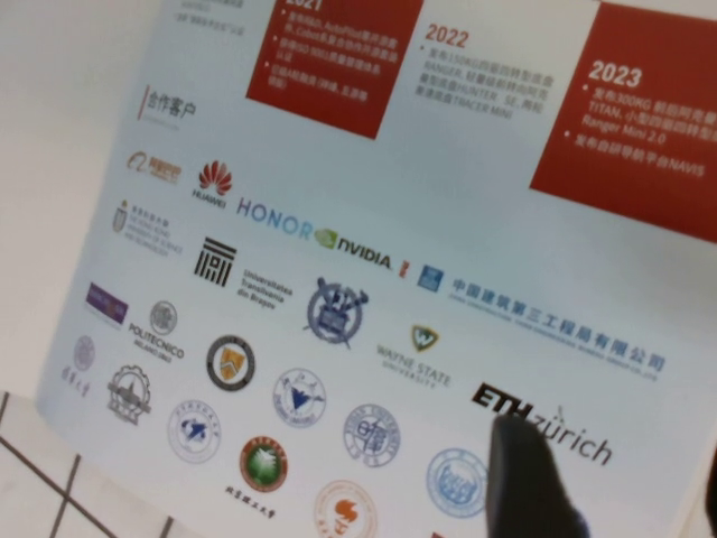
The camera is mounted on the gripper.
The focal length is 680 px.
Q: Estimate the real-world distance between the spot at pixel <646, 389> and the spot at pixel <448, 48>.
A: About 10.2 cm
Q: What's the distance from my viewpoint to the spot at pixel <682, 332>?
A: About 15.8 cm
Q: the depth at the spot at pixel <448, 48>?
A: About 18.7 cm
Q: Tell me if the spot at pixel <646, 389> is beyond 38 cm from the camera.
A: No
